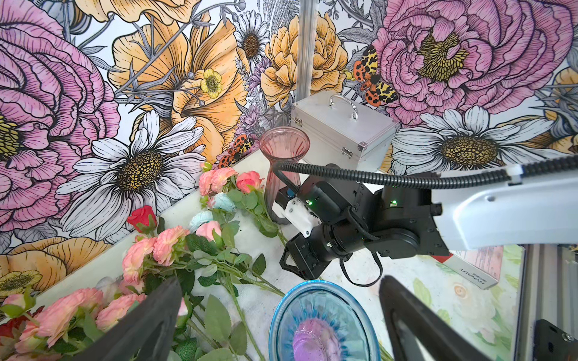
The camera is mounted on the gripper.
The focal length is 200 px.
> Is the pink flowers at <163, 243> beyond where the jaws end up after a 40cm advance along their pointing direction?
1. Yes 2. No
2.
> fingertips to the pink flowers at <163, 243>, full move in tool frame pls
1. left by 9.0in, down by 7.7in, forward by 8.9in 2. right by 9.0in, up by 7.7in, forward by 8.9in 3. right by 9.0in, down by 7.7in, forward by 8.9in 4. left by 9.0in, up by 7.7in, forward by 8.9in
1.
